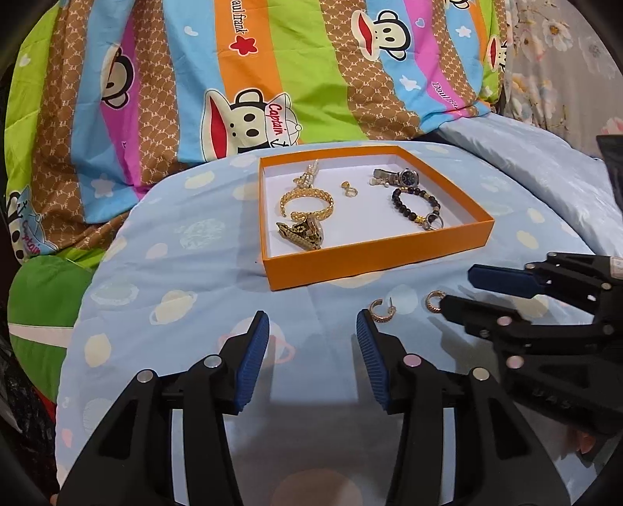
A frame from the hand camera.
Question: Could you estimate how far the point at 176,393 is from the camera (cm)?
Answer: The point at 176,393 sits about 6.3 cm away.

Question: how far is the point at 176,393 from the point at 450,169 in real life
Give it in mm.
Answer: Best guess: 426 mm.

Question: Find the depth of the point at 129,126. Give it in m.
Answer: It's about 0.389 m away.

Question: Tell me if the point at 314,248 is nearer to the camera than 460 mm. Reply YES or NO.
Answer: YES

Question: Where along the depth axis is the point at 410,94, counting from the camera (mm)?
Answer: 490 mm.

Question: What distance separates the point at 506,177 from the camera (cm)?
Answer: Approximately 32.1 cm.

